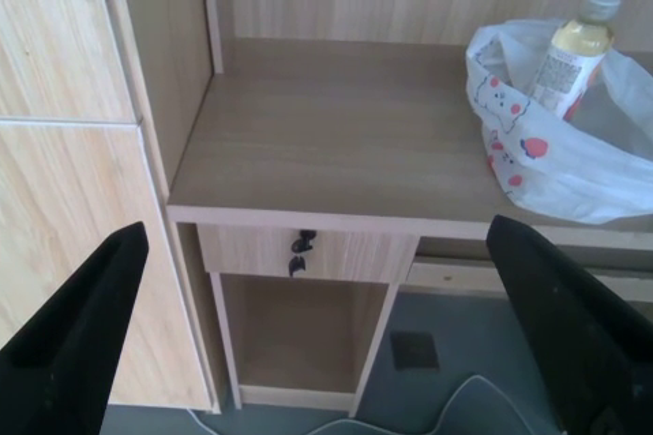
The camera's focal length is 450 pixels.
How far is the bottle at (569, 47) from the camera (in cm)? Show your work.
Physical span ≈ 6.5 cm
Opposite edges: (553, 38), (599, 64)
Apparent span = √((599 - 553)² + (64 - 38)²) = 53 px
Depth = focal length × physical span / apparent span = 450 × 6.5 / 53 = 55.2 cm
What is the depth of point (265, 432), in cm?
104.1
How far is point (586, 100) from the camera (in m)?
0.633
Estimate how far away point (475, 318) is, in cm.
121.1
